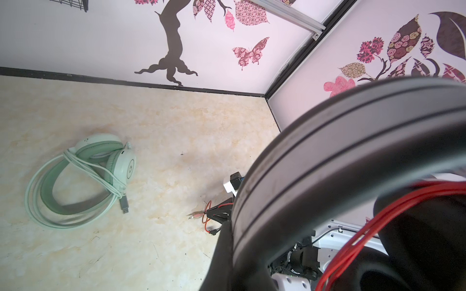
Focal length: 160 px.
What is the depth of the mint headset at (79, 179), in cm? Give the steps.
True span ~ 17.6 cm
Edge pixels: (65, 151), (98, 217)
Span in pixels = sqrt((98 - 65)**2 + (217 - 151)**2) = 74 px
Distance from the camera = focal length * true span / span in pixels = 160 * 17.6 / 74 = 38.1 cm
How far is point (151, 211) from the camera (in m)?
0.48
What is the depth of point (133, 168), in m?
0.49
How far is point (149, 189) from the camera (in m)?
0.50
